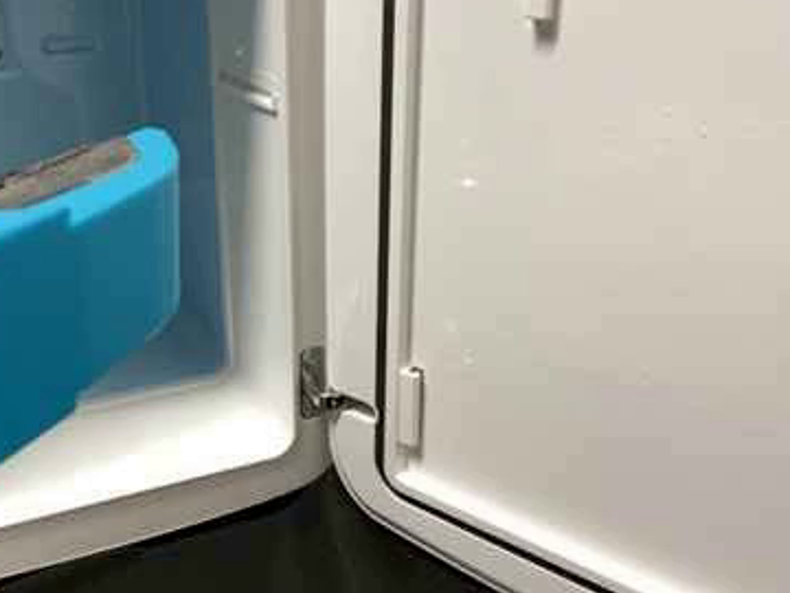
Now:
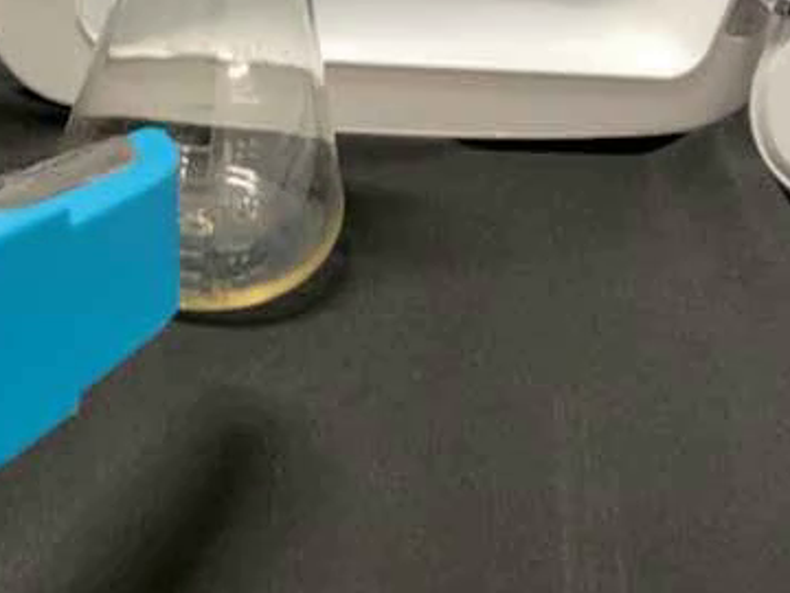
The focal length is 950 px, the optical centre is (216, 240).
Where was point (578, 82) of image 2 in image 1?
[210, 478]
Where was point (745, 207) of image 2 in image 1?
[344, 551]
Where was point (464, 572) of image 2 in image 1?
out of view
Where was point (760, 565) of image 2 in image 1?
out of view
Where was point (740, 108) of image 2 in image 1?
[331, 466]
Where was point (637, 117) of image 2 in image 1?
[263, 488]
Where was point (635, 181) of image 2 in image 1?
[270, 544]
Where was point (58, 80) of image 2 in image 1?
out of view
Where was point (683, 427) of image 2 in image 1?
out of view
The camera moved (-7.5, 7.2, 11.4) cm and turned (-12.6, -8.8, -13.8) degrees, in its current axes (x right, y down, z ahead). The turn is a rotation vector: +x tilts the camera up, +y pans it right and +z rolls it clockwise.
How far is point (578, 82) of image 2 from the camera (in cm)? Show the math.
Same point in image 1: (210, 478)
Lens distortion: small
Without the rotation = (210, 478) rotated by (12.6, 8.8, 13.8) degrees = (323, 276)
Parallax in x = 323 − 578 = -255 px
Pixels from centre = 323 − 216 = 107 px
Depth = (focal length × move right − pixels from centre × move ahead) ÷ parallax = (950 × (-7.5) − 107 × 11.4) ÷ (-255) = (-7125 − 1219.8) ÷ (-255) = -8344.8 ÷ (-255) = 32.7 cm
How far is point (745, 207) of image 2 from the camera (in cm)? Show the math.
Same point in image 1: (344, 551)
Lens distortion: too large to triangulate
Depth by eye ≈ 31.7 cm
